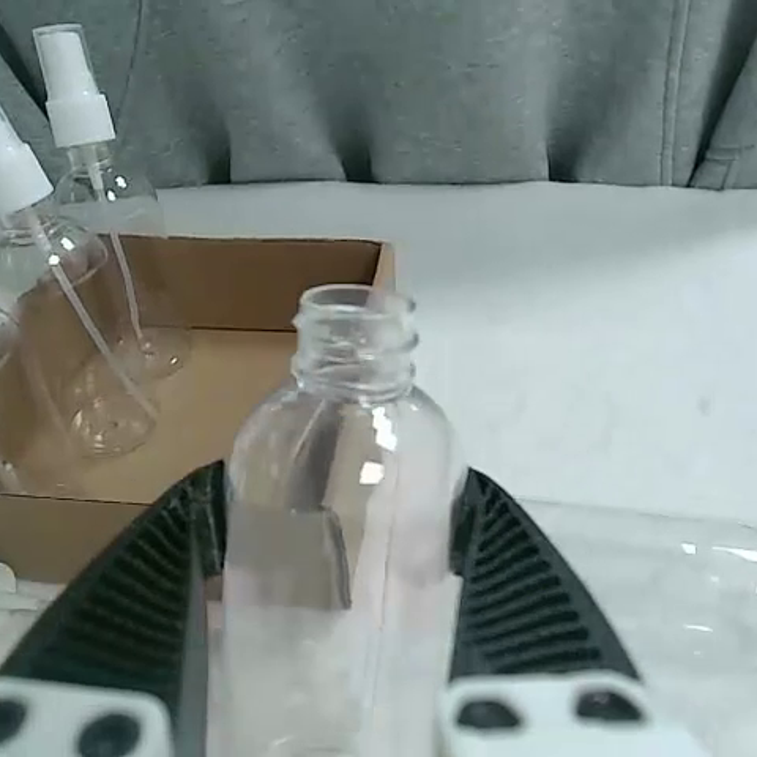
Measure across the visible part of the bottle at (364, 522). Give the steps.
Real span ≈ 3.9 cm
Opposite edges: (229, 518), (448, 525)
Span in pixels = sqrt((448 - 229)^2 + (525 - 518)^2) = 219 px
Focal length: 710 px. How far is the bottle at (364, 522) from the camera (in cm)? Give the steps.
Depth = focal length * real span / span in pixels = 710 * 3.9 / 219 = 12.6 cm
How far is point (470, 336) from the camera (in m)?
0.369
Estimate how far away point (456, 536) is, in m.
0.128
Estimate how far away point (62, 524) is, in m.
0.241
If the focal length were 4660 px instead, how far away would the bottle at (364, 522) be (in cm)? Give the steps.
Depth = focal length * real span / span in pixels = 4660 * 3.9 / 219 = 83.0 cm
